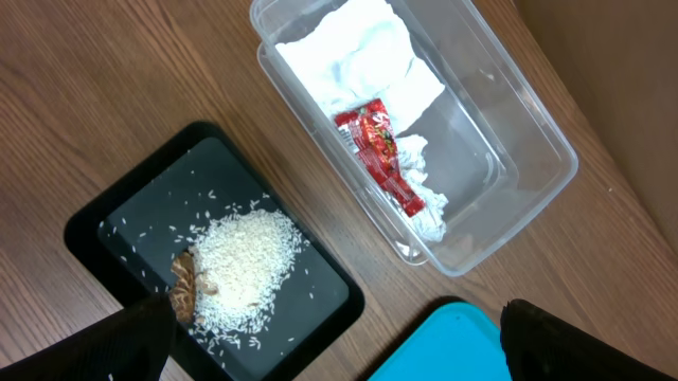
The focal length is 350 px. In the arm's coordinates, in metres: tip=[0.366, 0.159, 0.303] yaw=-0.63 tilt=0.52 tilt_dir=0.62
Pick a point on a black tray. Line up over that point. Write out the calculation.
Black tray: pixel (196, 165)
Going straight down, the gripper lands at: (291, 231)
Offset right in the picture ≈ -0.107 m
Offset up in the picture ≈ 0.073 m
Picture right, in the arm's axes = (cos(yaw), sin(yaw)) = (cos(-0.63), sin(-0.63)) = (0.808, -0.589)
Picture up, in the arm's axes = (-sin(yaw), cos(yaw)) = (0.589, 0.808)
Move = offset right × picture right + offset up × picture up = -0.107 × (0.808, -0.589) + 0.073 × (0.589, 0.808) = (-0.043, 0.122) m
Goal = tip + move = (0.366, 0.159) + (-0.043, 0.122) = (0.323, 0.281) m
Distance to move = √((-0.043)² + 0.122²) = 0.129 m
Lined up to begin with (within 0.02 m)? 0.129 ≥ 0.02, so no
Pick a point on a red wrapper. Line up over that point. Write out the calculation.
Red wrapper: pixel (363, 125)
Going straight down, the gripper lands at: (291, 231)
Offset right in the picture ≈ 0.074 m
Offset up in the picture ≈ 0.118 m
Picture right, in the arm's axes = (cos(yaw), sin(yaw)) = (cos(-0.63), sin(-0.63)) = (0.808, -0.589)
Picture up, in the arm's axes = (-sin(yaw), cos(yaw)) = (0.589, 0.808)
Move = offset right × picture right + offset up × picture up = 0.074 × (0.808, -0.589) + 0.118 × (0.589, 0.808) = (0.129, 0.052) m
Goal = tip + move = (0.366, 0.159) + (0.129, 0.052) = (0.495, 0.211) m
Distance to move = √(0.129² + 0.052²) = 0.139 m
Lined up to begin with (within 0.02 m)? 0.139 ≥ 0.02, so no
